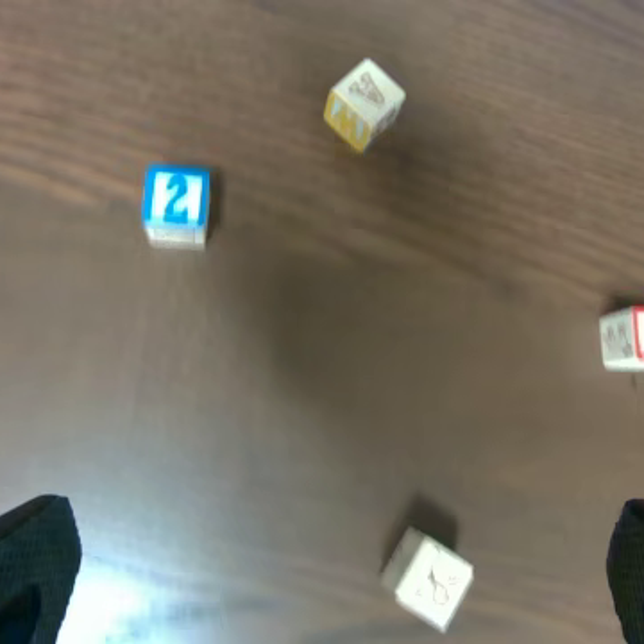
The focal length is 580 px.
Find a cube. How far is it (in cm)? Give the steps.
Pixel: (364, 101)
Opposite edges: (337, 131), (389, 79)
Size in the image = sqrt((389 - 337)**2 + (131 - 79)**2) = 74 px
Physical size ~ 3.9 cm
Depth = focal length * physical size / size in the image = 580 * 3.9 / 74 = 30.6 cm
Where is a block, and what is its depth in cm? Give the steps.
Pixel: (428, 575)
Opposite edges: (390, 559), (462, 598)
Size in the image = sqrt((462 - 390)**2 + (598 - 559)**2) = 82 px
Physical size ~ 3.8 cm
Depth = focal length * physical size / size in the image = 580 * 3.8 / 82 = 26.9 cm
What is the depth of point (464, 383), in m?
0.33
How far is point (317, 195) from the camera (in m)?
0.33
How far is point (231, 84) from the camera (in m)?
0.33
